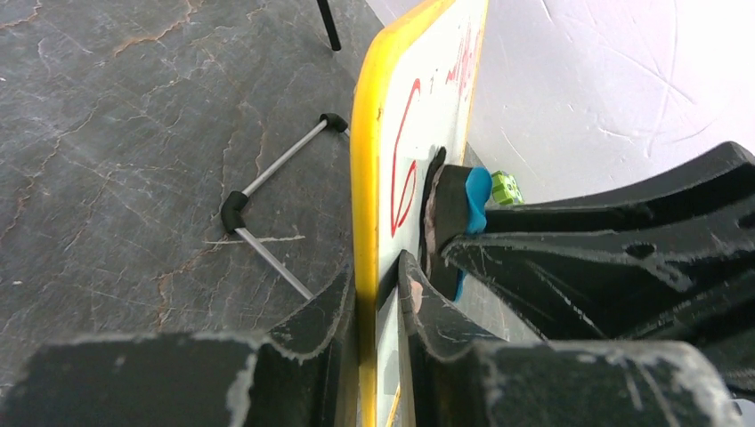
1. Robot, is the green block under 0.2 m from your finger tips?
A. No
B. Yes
A
